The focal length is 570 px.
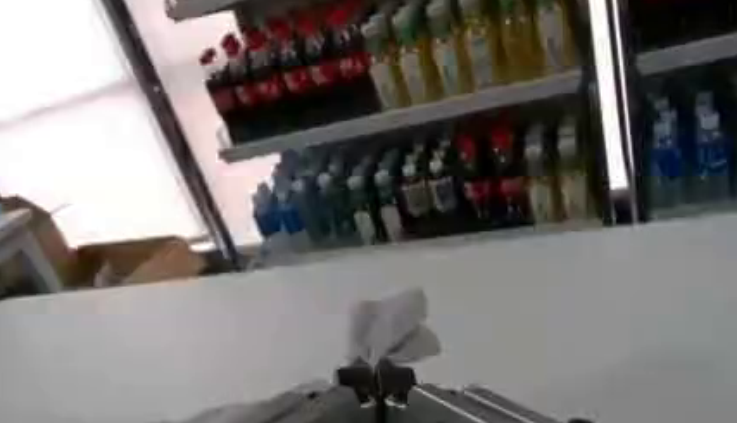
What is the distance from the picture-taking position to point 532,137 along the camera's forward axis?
1297mm

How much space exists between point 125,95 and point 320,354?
2.163 meters

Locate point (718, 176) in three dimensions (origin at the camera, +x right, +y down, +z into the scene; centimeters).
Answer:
(69.1, -6.7, 114.0)

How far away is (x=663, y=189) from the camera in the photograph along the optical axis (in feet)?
3.818

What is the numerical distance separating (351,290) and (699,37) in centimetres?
88.7

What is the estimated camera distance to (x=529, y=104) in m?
1.371

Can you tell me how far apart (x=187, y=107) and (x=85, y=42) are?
0.487 meters

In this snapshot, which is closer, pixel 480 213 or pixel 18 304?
pixel 18 304

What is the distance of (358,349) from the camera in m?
0.433

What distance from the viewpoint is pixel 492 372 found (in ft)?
1.263

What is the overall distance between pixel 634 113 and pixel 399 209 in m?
0.565

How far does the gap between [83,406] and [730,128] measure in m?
1.201

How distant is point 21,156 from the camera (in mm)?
2684

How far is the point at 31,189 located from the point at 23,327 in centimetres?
240.8

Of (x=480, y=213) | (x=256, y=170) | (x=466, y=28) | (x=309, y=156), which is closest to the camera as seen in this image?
(x=466, y=28)

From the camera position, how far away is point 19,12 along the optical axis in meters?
2.301

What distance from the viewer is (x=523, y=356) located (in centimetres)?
39.0

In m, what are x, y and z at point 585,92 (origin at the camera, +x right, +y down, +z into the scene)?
(0.423, -0.230, 1.139)

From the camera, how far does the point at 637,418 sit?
319 mm

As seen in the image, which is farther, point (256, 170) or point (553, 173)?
point (256, 170)

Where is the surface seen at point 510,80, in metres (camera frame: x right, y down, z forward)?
(0.291, -0.268, 1.207)

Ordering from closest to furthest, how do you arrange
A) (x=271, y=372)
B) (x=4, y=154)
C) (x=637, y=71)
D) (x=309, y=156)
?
1. (x=271, y=372)
2. (x=637, y=71)
3. (x=309, y=156)
4. (x=4, y=154)

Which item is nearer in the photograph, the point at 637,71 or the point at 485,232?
the point at 637,71
